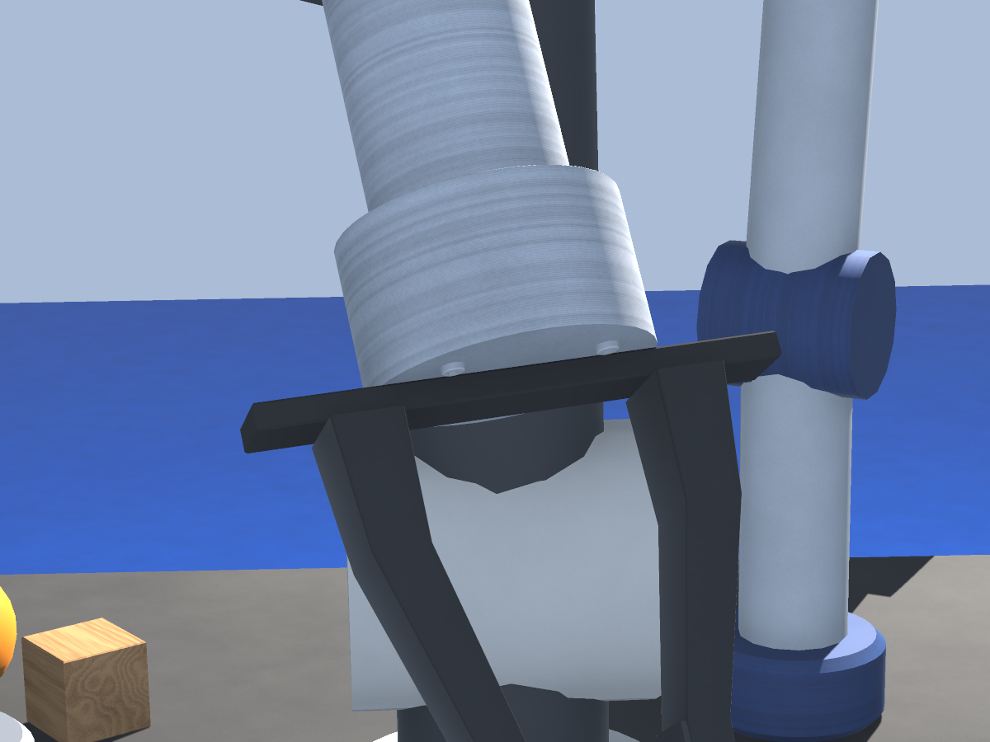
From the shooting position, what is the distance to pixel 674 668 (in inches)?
19.48

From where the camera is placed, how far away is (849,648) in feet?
3.164

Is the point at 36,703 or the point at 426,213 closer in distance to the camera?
the point at 426,213

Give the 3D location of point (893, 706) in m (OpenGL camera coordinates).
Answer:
(0.166, -0.140, -0.995)

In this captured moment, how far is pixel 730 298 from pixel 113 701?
29.9 centimetres

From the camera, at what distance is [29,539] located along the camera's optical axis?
3738mm

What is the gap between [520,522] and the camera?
780 mm

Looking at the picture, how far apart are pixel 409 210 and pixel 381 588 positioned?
0.254 feet

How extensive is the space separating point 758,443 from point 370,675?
232mm

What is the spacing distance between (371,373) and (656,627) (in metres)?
0.310

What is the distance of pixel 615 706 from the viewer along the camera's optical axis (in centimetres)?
100.1

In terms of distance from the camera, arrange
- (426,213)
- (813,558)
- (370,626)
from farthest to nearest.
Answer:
(813,558)
(370,626)
(426,213)

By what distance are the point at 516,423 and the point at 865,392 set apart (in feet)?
0.685

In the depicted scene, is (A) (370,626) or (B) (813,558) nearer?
(A) (370,626)

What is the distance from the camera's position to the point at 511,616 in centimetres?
77.8

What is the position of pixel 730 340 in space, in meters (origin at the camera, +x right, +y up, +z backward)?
(0.051, 0.006, -0.514)

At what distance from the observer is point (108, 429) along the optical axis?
4.364m

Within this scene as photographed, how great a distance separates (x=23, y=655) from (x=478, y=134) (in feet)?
1.798

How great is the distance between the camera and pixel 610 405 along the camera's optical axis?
4482 millimetres

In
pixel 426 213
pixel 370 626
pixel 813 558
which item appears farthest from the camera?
pixel 813 558

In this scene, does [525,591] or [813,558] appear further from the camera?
[813,558]

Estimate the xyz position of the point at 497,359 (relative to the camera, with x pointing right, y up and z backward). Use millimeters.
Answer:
(1, 2, -493)

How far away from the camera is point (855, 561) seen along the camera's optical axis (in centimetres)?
118.0
